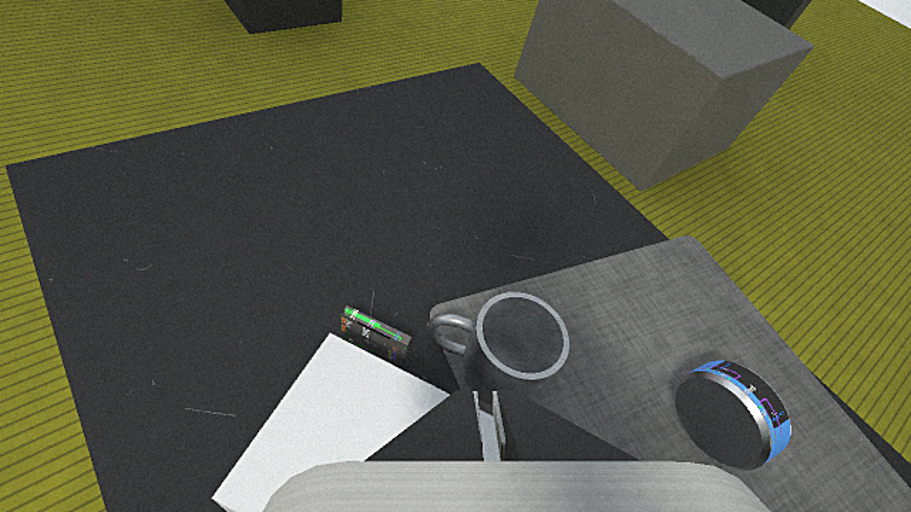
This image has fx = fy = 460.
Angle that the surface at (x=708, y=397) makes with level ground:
90°
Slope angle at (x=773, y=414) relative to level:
20°
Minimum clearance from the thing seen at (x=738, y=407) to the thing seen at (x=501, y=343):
12 cm
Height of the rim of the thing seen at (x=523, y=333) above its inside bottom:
7 cm
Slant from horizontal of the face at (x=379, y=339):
89°
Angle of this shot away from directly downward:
39°
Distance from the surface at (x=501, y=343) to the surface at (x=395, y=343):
11 cm
